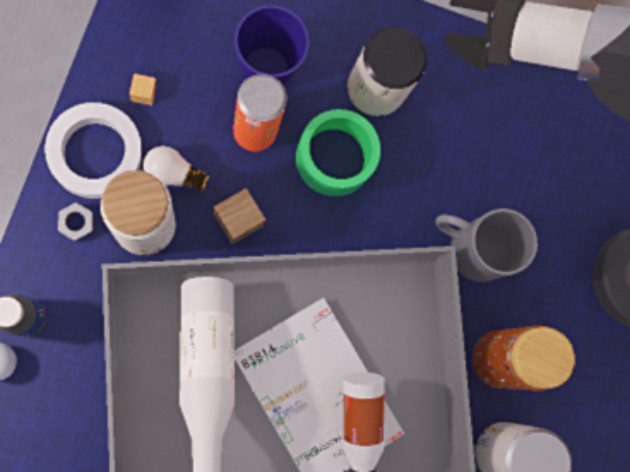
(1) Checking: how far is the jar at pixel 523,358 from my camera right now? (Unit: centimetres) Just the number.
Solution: 88.2
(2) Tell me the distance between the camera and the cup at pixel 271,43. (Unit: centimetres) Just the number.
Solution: 103.4
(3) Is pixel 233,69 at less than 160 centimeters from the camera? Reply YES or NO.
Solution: YES
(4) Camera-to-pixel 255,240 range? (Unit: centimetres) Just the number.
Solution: 100.8
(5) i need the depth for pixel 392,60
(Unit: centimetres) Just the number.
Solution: 95.0
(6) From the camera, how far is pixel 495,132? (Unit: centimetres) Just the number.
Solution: 107.1
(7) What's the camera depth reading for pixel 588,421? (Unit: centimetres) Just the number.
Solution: 102.7
